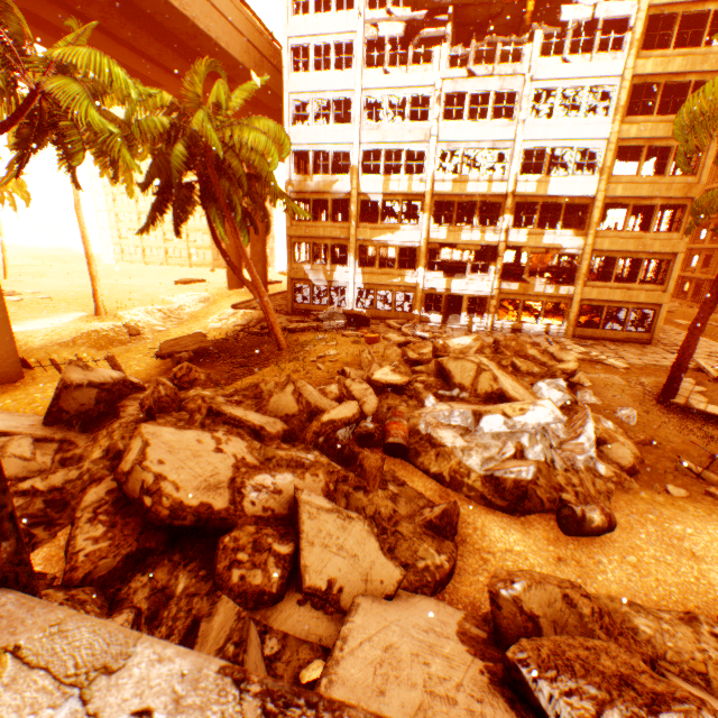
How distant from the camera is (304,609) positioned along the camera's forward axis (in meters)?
4.23

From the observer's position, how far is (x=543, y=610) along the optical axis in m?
3.94

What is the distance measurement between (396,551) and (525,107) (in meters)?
24.9

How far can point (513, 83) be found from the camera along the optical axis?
2084 cm

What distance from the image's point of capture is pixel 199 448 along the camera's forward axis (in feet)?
18.4

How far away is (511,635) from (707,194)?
17.4 metres

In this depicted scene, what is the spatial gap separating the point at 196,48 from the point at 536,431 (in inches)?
1130

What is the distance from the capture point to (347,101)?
83.7 feet

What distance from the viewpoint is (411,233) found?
80.2ft

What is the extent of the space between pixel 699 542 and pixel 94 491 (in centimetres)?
1006

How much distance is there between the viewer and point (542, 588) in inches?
160

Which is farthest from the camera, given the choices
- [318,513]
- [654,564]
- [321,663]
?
[654,564]

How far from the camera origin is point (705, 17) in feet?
64.4

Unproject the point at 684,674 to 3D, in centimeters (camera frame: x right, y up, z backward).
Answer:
(362, -350, -398)

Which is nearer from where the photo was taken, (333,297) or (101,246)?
(333,297)

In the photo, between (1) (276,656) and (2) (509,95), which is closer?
(1) (276,656)

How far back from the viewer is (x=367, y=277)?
26.0 metres

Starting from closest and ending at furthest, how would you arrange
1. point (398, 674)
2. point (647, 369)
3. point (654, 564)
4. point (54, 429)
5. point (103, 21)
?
point (398, 674) < point (654, 564) < point (54, 429) < point (647, 369) < point (103, 21)

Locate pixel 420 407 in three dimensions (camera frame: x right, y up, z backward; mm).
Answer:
(1622, -1295, -9523)

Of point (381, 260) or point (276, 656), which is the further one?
point (381, 260)

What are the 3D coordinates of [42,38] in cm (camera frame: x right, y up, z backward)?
(-1920, 1941, -2175)

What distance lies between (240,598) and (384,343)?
13693 millimetres

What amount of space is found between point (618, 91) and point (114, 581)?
28933 millimetres
